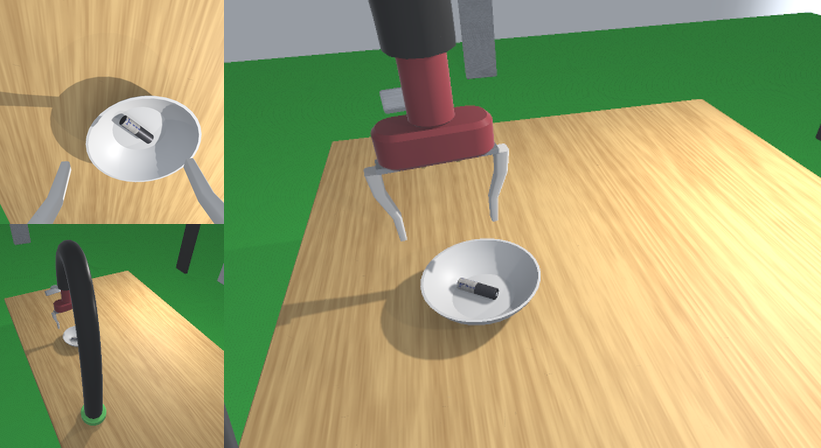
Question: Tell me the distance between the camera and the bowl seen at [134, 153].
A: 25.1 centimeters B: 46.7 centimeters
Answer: A

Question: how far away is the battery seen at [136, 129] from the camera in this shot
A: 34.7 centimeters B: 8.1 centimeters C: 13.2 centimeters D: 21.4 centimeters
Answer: D

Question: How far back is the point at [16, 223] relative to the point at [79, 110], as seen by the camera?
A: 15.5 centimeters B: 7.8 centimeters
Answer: A

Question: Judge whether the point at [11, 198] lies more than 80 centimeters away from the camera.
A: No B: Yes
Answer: A

